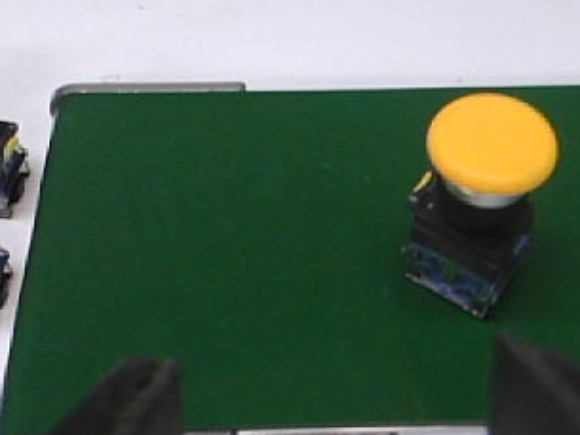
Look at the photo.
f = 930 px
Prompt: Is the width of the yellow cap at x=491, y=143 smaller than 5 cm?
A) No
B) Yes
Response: B

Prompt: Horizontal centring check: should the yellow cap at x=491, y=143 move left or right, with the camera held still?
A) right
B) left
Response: B

